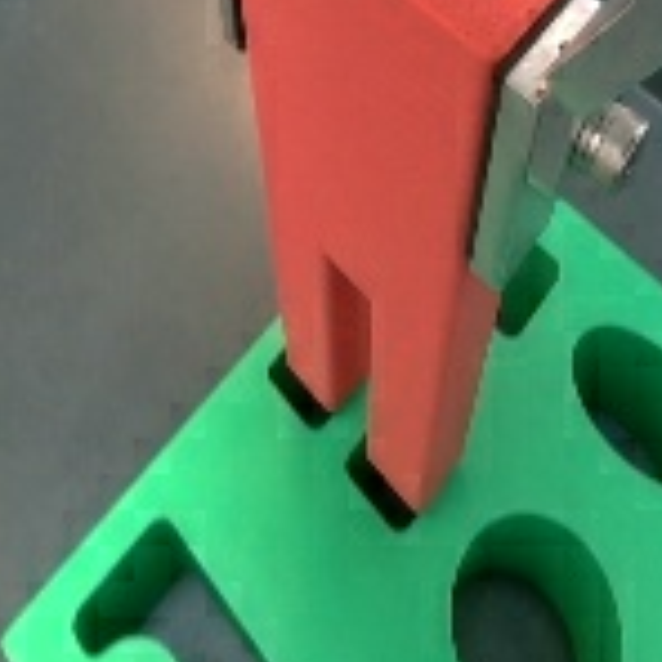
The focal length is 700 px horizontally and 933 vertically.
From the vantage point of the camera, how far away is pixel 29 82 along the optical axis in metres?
0.376

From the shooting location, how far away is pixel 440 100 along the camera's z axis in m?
0.113

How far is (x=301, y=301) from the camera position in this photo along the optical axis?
0.680 feet

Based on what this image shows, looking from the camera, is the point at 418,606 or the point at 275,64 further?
the point at 418,606

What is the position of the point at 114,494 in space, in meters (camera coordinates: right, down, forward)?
(-0.089, 0.050, 0.291)

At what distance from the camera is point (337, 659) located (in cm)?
21.9

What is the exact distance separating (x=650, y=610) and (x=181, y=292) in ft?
0.702

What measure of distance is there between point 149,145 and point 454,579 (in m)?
0.229

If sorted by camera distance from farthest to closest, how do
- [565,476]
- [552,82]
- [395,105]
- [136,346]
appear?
1. [136,346]
2. [565,476]
3. [395,105]
4. [552,82]

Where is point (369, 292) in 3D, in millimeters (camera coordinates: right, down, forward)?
(9, -7, 169)

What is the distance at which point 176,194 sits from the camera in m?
0.347

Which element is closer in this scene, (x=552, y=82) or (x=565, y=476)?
(x=552, y=82)

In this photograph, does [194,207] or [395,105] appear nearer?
[395,105]

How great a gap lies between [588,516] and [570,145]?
15.2cm

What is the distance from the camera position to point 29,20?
39.4 centimetres

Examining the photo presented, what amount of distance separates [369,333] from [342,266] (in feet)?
0.194

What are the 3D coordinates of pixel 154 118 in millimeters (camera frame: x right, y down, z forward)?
(-94, -85, 365)

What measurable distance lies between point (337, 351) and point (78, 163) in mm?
203

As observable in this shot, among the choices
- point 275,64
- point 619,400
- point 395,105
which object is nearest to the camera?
point 395,105

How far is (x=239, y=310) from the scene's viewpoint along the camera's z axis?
32.1 cm

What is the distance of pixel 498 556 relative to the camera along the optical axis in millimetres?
260

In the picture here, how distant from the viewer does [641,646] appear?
219 millimetres

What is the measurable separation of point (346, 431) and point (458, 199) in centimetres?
13.2
